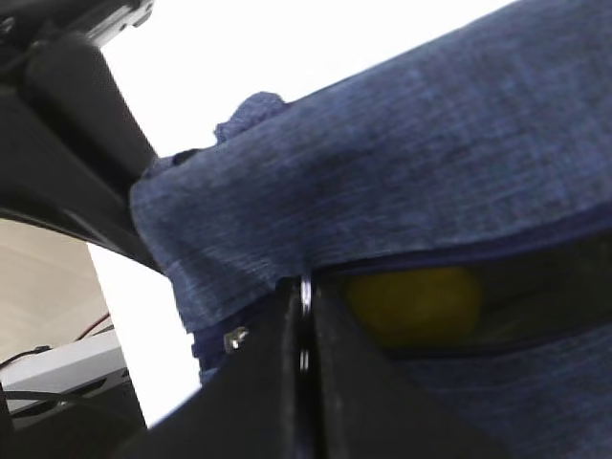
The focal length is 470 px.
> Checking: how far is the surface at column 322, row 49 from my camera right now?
14.6 in.
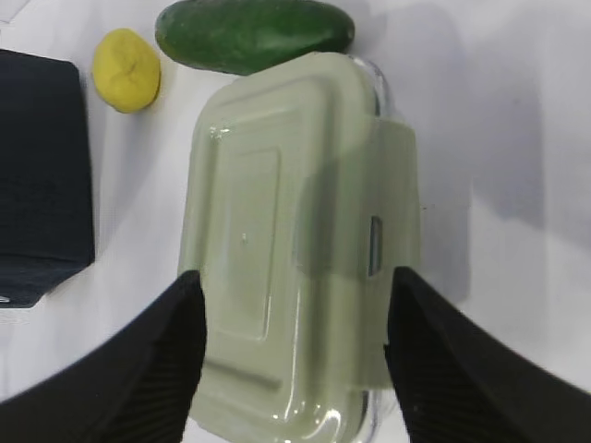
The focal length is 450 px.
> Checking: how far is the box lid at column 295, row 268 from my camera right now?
5.9 in.
